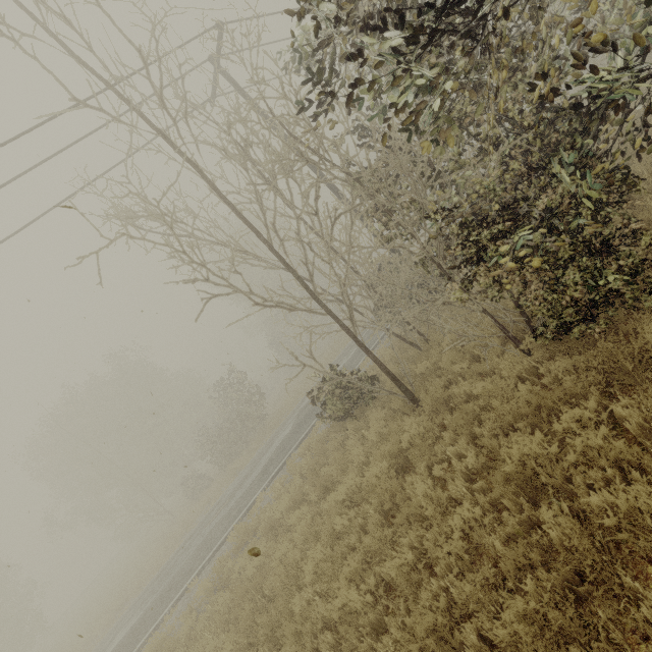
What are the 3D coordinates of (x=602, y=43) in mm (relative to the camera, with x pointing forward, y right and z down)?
(3045, 2583, -2641)

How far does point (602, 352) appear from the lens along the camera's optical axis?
454 centimetres

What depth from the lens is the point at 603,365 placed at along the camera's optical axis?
14.5 ft

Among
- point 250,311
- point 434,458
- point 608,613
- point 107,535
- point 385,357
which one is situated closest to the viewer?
point 608,613

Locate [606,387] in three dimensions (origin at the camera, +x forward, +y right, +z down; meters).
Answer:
(4.66, 4.02, 0.88)

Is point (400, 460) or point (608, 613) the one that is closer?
point (608, 613)

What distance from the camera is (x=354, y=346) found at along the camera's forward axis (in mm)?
20672

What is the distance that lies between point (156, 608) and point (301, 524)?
9.98 meters

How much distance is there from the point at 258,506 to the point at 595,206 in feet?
43.7

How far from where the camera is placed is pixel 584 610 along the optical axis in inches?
121

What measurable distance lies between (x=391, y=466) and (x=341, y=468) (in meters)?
2.09

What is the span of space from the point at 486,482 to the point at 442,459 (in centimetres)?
116

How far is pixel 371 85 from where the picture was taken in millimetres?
3557

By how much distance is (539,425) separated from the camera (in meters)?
4.77

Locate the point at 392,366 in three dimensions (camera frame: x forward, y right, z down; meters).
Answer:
(11.20, 2.29, 1.38)

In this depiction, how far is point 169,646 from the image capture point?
328 inches

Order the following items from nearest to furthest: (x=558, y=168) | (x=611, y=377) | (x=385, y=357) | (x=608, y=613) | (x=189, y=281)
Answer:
(x=608, y=613)
(x=558, y=168)
(x=611, y=377)
(x=189, y=281)
(x=385, y=357)

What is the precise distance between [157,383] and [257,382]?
13.1 m

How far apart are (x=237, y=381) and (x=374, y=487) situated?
19.4m

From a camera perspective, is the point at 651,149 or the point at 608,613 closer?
the point at 608,613

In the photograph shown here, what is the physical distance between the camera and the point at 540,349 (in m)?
6.04

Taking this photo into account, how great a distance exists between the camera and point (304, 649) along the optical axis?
4934mm

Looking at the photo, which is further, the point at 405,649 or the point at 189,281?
the point at 189,281
